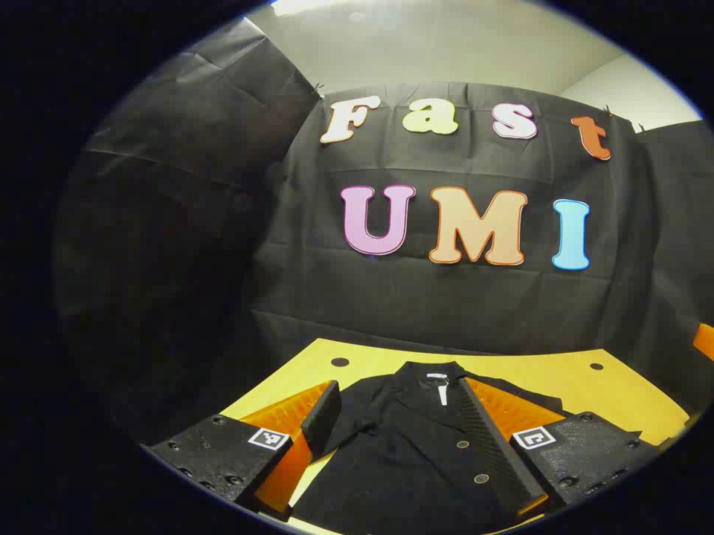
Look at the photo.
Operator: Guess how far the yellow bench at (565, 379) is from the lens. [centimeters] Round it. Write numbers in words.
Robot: thirty-five centimetres
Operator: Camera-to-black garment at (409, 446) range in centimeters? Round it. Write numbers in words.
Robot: twenty-six centimetres
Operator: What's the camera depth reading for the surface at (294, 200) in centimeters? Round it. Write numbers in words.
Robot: ninety-six centimetres
